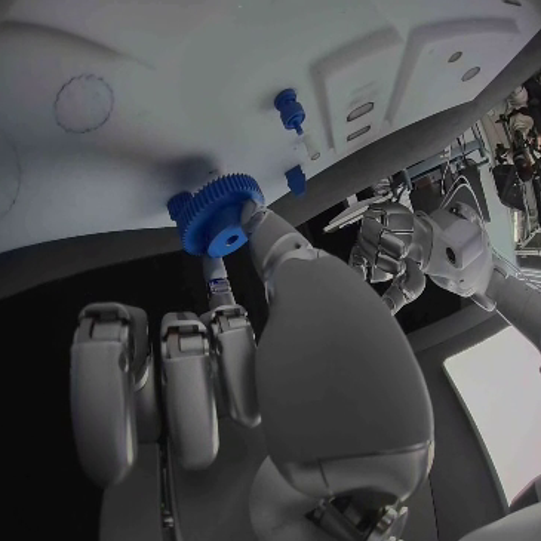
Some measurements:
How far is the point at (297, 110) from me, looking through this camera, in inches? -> Approx. 3.8 in.
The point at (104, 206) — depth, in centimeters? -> Approx. 9.6 cm.
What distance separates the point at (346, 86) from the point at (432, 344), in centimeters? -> Approx. 334.9 cm.
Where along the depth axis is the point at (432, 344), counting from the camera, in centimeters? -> Approx. 230.5 cm.
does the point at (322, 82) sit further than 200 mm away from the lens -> No.
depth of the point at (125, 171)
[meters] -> Approx. 0.086 m.
